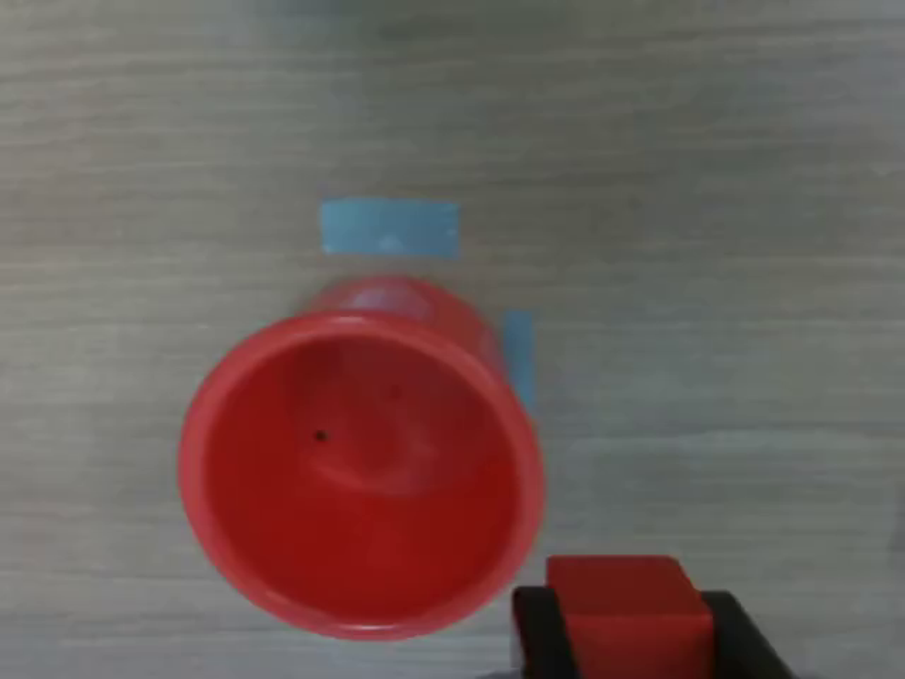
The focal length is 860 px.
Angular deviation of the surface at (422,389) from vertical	83 deg
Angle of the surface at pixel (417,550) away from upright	7 deg
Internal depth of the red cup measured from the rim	7.5 cm
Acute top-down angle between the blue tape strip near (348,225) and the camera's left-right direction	2 deg
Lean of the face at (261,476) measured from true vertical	4 deg
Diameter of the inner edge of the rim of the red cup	8.5 cm
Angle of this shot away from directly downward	19 deg
